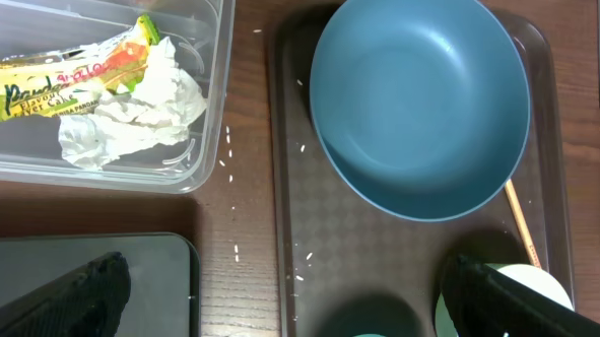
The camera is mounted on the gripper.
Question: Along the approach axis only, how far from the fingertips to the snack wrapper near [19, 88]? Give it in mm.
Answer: about 146 mm

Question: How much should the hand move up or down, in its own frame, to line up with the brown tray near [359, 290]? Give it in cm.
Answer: down by 16.7 cm

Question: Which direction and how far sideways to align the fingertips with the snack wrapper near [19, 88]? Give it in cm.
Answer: left by 17.9 cm

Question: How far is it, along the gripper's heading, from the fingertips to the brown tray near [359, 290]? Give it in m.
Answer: about 0.140 m

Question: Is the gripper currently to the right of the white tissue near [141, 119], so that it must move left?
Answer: yes

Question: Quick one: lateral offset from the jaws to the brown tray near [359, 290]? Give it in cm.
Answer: right by 6.8 cm

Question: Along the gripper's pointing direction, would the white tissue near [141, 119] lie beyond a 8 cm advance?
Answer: yes

